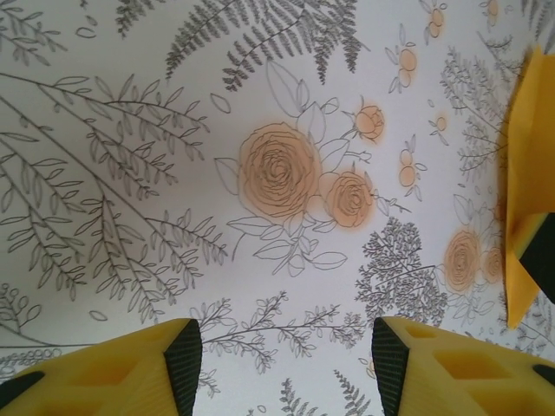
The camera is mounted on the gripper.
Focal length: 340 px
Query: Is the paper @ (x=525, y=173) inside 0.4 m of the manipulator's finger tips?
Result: yes
